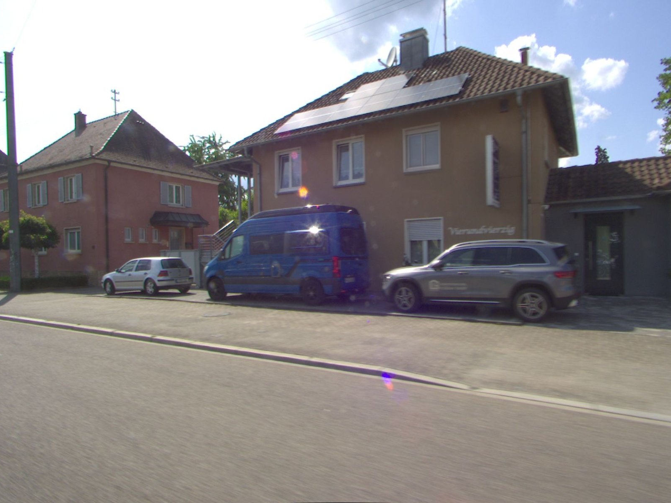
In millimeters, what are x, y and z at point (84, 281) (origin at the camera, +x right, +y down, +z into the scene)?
(-13352, 1544, 22054)

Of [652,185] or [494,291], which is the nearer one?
[494,291]

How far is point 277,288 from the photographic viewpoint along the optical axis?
12.4m

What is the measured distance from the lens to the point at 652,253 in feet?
36.5

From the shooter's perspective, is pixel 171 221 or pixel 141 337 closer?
pixel 141 337

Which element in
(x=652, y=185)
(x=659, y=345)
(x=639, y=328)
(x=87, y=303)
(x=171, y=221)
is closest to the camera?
(x=659, y=345)

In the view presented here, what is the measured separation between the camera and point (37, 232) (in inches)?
846

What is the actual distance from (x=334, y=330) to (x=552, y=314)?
5.16m

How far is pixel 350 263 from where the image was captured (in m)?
11.7

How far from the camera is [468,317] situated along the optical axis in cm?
927

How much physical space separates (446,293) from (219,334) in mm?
5083

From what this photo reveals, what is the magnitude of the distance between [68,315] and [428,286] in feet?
31.1

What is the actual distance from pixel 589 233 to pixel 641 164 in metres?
2.90

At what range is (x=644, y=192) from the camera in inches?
441

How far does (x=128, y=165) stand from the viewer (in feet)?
79.6

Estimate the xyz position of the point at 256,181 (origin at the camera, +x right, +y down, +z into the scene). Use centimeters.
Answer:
(-319, -273, 1679)

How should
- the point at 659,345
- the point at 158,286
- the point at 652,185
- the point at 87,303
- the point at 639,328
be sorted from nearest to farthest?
the point at 659,345 → the point at 639,328 → the point at 652,185 → the point at 87,303 → the point at 158,286

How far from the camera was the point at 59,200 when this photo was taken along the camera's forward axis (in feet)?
81.2

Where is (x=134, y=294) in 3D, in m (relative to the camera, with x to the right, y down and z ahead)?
(-7.75, 1.61, 15.91)

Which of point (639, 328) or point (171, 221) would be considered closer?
point (639, 328)

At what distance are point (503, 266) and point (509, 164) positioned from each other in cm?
317

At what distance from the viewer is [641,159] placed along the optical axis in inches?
501

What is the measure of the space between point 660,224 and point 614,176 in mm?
2120
